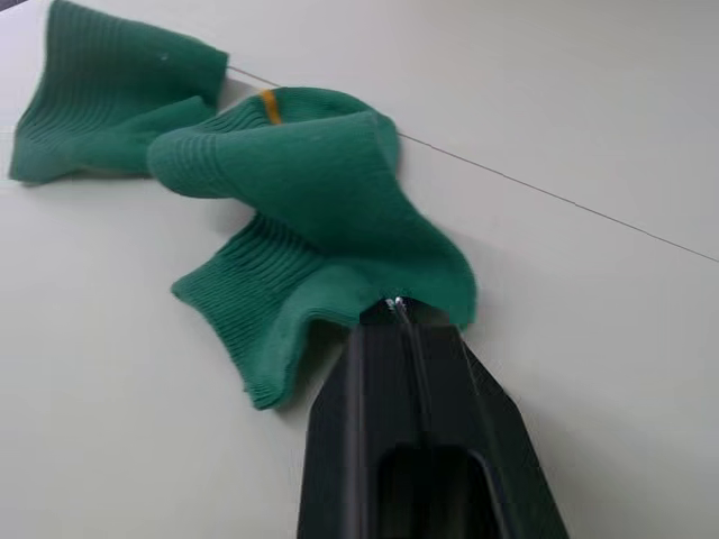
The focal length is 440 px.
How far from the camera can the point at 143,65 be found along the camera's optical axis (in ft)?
0.708

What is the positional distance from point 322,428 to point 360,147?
7.1cm

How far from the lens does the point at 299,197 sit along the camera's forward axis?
12.3 centimetres

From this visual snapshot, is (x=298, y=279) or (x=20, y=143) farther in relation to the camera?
(x=20, y=143)

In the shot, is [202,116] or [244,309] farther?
[202,116]

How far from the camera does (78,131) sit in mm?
207

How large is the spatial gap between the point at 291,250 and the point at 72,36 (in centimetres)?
17.1

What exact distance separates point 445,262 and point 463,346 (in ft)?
0.174

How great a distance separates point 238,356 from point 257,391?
0.043 ft

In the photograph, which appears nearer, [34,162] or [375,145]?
[375,145]

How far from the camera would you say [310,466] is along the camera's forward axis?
0.205 ft

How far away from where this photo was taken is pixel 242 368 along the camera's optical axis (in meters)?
0.119

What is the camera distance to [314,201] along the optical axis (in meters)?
0.122

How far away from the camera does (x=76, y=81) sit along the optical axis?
211mm

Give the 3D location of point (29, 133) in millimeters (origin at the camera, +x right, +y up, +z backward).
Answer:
(-158, 64, -211)

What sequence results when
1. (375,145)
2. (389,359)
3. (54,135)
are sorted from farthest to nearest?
(54,135), (375,145), (389,359)

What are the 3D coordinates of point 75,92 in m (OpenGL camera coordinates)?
(-0.136, 0.084, -0.212)

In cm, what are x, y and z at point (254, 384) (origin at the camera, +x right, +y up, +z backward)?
(-2.7, -3.1, -11.5)

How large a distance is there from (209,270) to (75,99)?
0.141 metres

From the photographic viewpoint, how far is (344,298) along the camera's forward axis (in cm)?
11.4

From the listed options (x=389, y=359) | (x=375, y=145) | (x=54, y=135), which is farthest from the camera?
(x=54, y=135)

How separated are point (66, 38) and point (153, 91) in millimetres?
43

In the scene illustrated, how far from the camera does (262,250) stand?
0.140m
